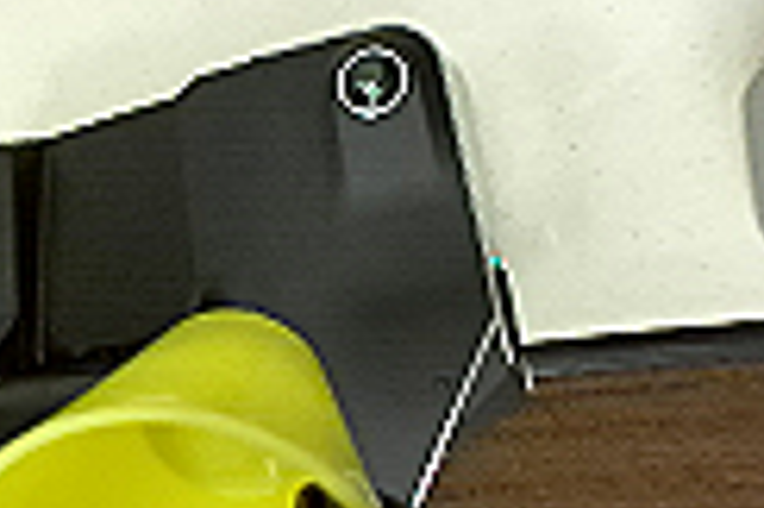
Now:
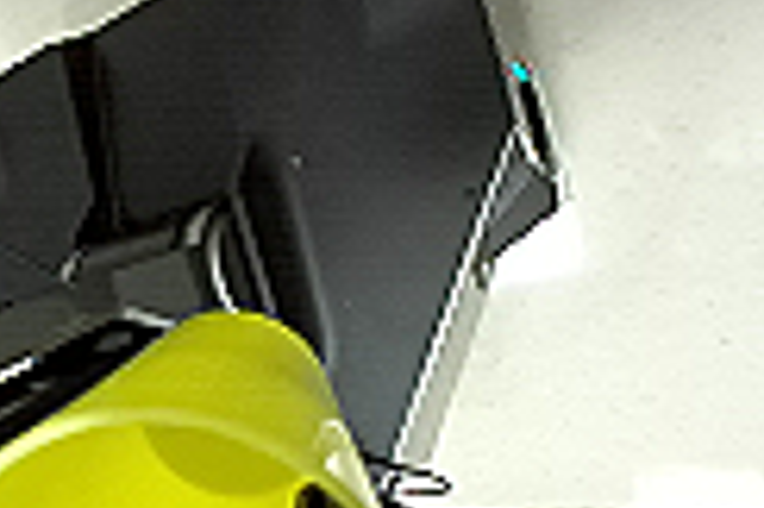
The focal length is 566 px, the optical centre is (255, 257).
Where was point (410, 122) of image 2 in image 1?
[384, 297]
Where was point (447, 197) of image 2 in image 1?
[418, 385]
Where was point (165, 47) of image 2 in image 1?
[127, 168]
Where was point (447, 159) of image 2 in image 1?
[421, 344]
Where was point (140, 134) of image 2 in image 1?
[83, 254]
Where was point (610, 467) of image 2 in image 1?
out of view
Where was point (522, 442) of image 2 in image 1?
out of view
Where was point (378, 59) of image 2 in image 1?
[356, 227]
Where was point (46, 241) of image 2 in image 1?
out of view
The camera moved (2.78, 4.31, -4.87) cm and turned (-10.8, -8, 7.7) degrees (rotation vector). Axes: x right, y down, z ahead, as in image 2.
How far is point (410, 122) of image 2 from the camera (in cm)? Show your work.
In image 1: (384, 297)
Lens distortion: small
Corrected for the turn = (384, 297) rotated by (10.8, 8, -7.7) degrees = (469, 165)
Shift in x = 469 − 410 = 59 px
Pixels from centre = 469 − 255 = 214 px
Depth = (focal length × move right − pixels from centre × move ahead) ÷ shift = (566 × 2.78 − 214 × (-4.87)) ÷ 59 = (1573.48 − (-1042.18)) ÷ 59 = 2615.66 ÷ 59 = 44.3 cm
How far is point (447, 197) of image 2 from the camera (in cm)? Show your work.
In image 1: (418, 385)
Lens distortion: small
Corrected for the turn = (418, 385) rotated by (10.8, 8, -7.7) degrees = (512, 251)
Shift in x = 512 − 447 = 65 px
Pixels from centre = 512 − 255 = 257 px
Depth = (focal length × move right − pixels from centre × move ahead) ÷ shift = (566 × 2.78 − 257 × (-4.87)) ÷ 65 = (1573.48 − (-1251.59)) ÷ 65 = 2825.07 ÷ 65 = 43.5 cm
